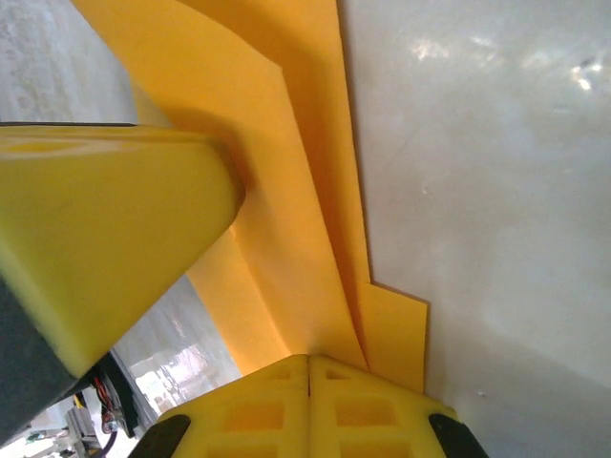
The estimated depth of the paper @ <286, 191> from the camera is 73 millimeters.
As far as I can tell, the spot at pixel <379, 47> is 56 millimeters from the camera.
Measured from the camera, the spot at pixel <292, 288> is 86 millimeters away.
